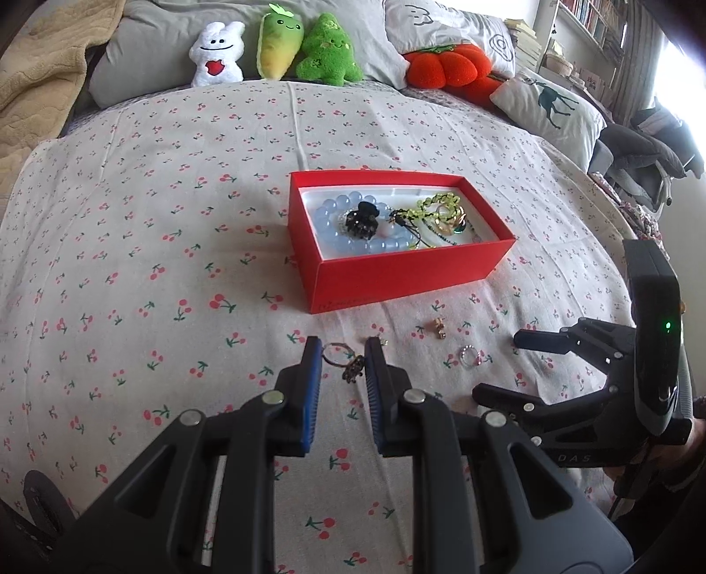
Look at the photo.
Operator: With the gripper opened to 0.009m, will the dark charm at [361, 224] fit between the fingers?
Robot: Nope
Operator: Can you tell how far the dark charm at [361, 224] is from the camera? Measure in metres. A rough figure will do.
Robot: Roughly 0.19m
